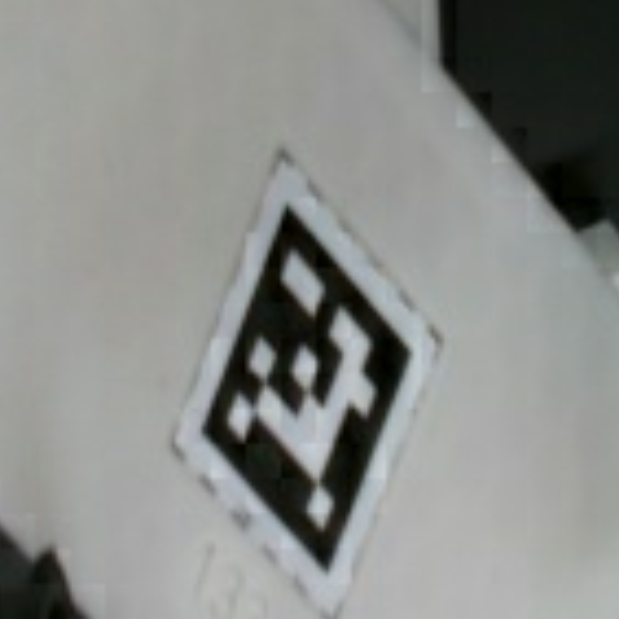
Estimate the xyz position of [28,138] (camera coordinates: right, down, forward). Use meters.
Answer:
(-0.034, -0.012, 0.084)

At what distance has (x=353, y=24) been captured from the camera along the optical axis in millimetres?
85

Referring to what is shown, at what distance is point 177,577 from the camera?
0.291 ft

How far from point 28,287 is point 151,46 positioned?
2.2 centimetres

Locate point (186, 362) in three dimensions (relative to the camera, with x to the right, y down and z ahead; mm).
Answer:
(-15, 4, 87)

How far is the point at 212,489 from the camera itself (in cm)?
8.8

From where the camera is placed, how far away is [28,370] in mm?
86

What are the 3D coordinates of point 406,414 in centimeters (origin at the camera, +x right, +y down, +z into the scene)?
(1.2, 0.8, 9.0)

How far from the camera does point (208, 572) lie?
8.9 centimetres

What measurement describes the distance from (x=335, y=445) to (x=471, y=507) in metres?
0.019

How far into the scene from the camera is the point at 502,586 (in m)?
0.092

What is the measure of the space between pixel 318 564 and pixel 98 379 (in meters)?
0.031

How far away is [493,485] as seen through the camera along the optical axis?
0.091 metres

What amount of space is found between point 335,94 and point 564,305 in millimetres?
34

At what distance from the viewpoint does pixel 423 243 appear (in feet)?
0.289

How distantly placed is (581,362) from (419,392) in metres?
0.022

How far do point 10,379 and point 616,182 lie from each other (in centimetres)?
24.3

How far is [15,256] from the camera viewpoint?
0.085 m
